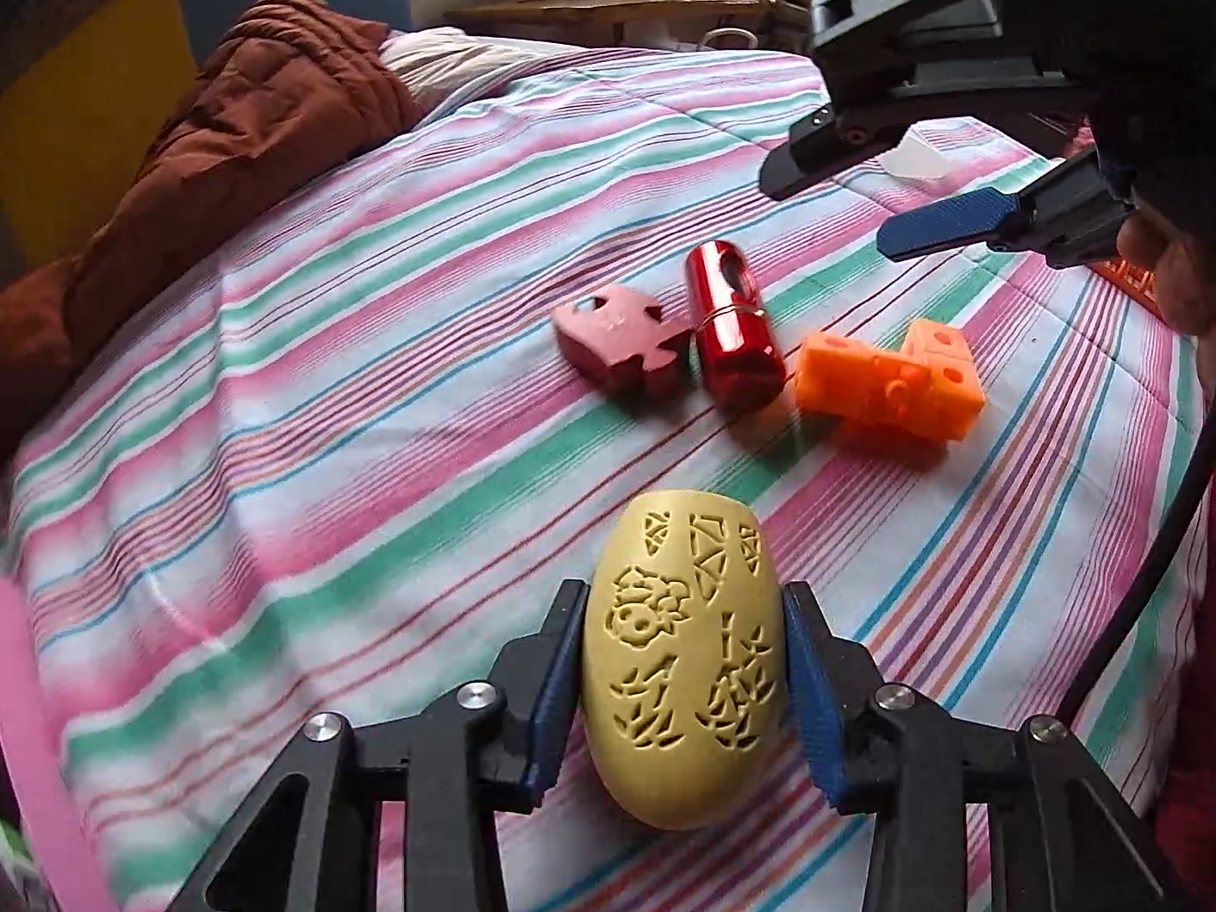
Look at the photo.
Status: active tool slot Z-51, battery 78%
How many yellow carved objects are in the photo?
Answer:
one
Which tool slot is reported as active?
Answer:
Z-51
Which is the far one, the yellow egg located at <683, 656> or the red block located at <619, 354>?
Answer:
The red block.
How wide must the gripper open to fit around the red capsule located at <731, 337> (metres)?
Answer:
0.025 m.
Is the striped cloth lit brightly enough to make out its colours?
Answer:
yes, it is well lit
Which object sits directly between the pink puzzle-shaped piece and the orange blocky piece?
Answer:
the shiny red cylinder
